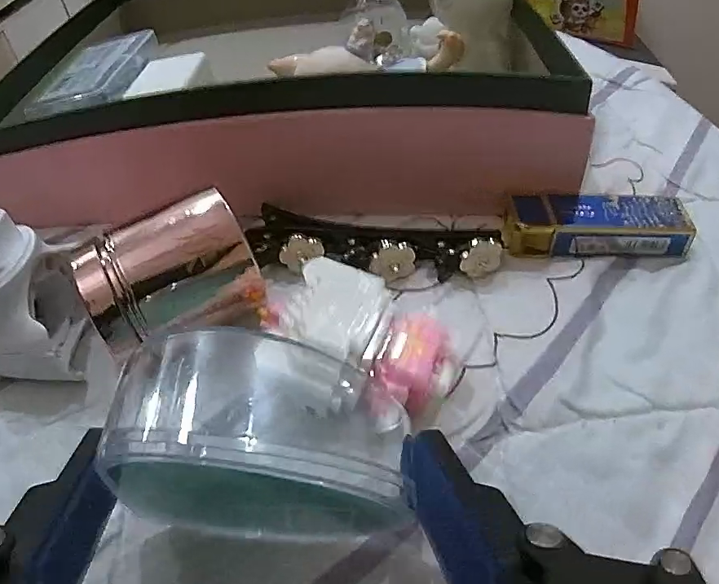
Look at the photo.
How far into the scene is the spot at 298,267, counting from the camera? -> 17.6 centimeters
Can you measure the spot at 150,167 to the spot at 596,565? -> 19.1 centimeters
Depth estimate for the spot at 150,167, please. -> 18.0 centimeters
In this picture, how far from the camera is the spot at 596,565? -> 7.3 centimeters
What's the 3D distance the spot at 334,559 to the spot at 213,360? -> 6.1 centimeters
